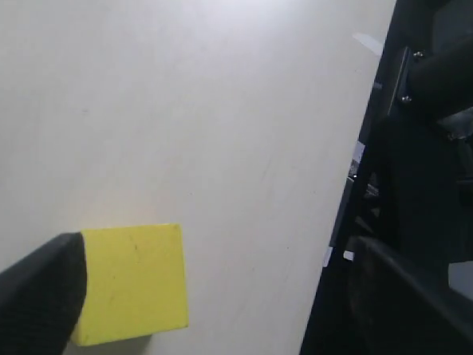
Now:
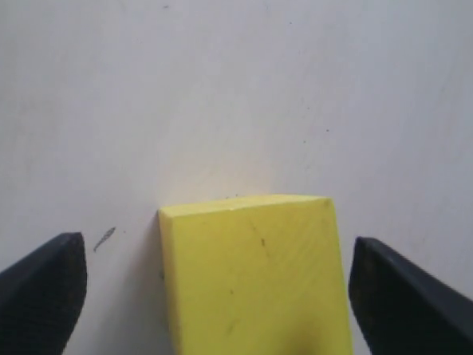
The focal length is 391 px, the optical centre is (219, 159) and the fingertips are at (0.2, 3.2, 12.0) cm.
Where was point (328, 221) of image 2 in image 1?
[176, 237]
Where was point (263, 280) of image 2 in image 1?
[135, 270]
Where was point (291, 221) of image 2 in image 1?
[154, 236]
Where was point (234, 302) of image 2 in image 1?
[115, 283]
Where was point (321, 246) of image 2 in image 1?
[171, 251]
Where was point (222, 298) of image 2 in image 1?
[108, 280]
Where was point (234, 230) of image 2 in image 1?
[119, 239]
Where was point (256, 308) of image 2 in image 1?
[129, 287]
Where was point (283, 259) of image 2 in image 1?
[148, 258]
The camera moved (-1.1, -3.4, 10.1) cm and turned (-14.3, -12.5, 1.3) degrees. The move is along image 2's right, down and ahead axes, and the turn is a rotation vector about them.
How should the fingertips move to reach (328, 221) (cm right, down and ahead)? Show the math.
In image 1: (176, 237)
Lens distortion: small
With the camera's turn undone = (176, 237) rotated by (14.3, 12.5, -1.3) degrees = (263, 138)
Shift in y = 138 - 221 = -83 px
Pixels from centre = 138 - 159 = -21 px
Depth = (focal length × move down - pixels from centre × move ahead) / shift = (391 × (-3.4) - (-21) × 10.1) / (-83) = (-1329.4 - (-212.1)) / (-83) = -1117.3 / (-83) = 13.5 cm
Right of the camera = (x - centre x) × depth / focal length = (328 - 219) × 13.5 / 391 = 3.8 cm
Down from the camera = (y - centre y) × depth / focal length = (221 - 159) × 13.5 / 391 = 2.1 cm
From the fingertips = (right, down, depth) - fingertips = (3.8, 2.1, 13.5) - (0.2, 3.2, 12.0) = (3.6, -1.1, 1.5) cm
Between the fingers? no
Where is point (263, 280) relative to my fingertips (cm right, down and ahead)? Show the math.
In image 1: (135, 270)
Lens distortion: small
With the camera's turn undone = (135, 270) rotated by (14.3, 12.5, -1.3) degrees = (225, 169)
Shift in y = 169 - 280 = -111 px
Pixels from centre = 169 - 159 = 10 px
Depth = (focal length × move down - pixels from centre × move ahead) / shift = (391 × (-3.4) - 10 × 10.1) / (-111) = (-1329.4 - 101) / (-111) = -1430.4 / (-111) = 12.9 cm
Right of the camera = (x - centre x) × depth / focal length = (263 - 219) × 12.9 / 391 = 1.5 cm
Down from the camera = (y - centre y) × depth / focal length = (280 - 159) × 12.9 / 391 = 4.0 cm
From the fingertips = (right, down, depth) - fingertips = (1.5, 4.0, 12.9) - (0.2, 3.2, 12.0) = (1.3, 0.8, 0.9) cm
Between the fingers? maybe
